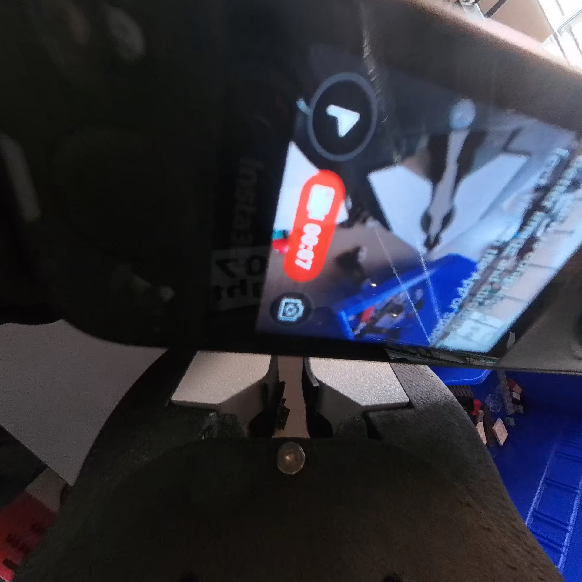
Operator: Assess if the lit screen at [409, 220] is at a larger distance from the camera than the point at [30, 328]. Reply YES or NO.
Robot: NO
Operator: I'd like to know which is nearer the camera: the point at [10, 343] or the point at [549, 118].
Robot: The point at [549, 118]
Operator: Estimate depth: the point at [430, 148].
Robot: Around 4 centimetres
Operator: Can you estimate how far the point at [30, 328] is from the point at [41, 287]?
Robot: Around 15 centimetres
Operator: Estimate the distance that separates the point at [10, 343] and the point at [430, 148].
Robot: Around 21 centimetres
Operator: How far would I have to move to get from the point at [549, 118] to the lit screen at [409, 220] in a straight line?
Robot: Around 2 centimetres
